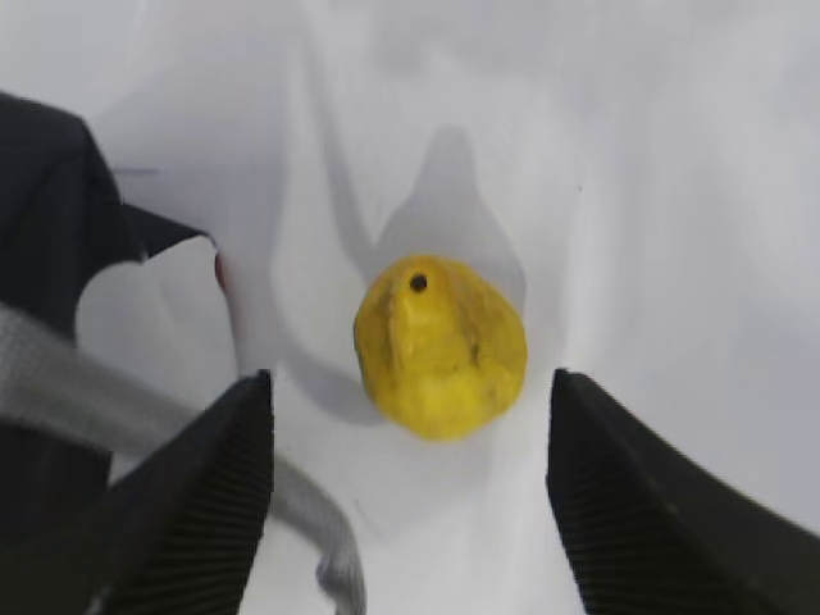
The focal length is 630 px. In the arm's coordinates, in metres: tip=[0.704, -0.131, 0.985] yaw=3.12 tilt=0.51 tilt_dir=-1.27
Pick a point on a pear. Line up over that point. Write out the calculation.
Pear: at (438, 344)
Spot straight below the gripper: (451, 371)
Offset right in the picture ≈ -0.003 m
Offset up in the picture ≈ 0.009 m
Picture right, in the arm's axes = (cos(yaw), sin(yaw)) = (cos(3.12), sin(3.12)) = (-1.000, 0.022)
Picture up, in the arm's axes = (-sin(yaw), cos(yaw)) = (-0.022, -1.000)
Move = offset right × picture right + offset up × picture up = -0.003 × (-1.000, 0.022) + 0.009 × (-0.022, -1.000) = (0.003, -0.009) m
New position = tip + move = (0.704, -0.131) + (0.003, -0.009) = (0.707, -0.140) m
Distance to move = √(0.003² + (-0.009)²) = 0.009 m
Lined up before moving (within 0.02 m)? 0.009 < 0.02, so yes
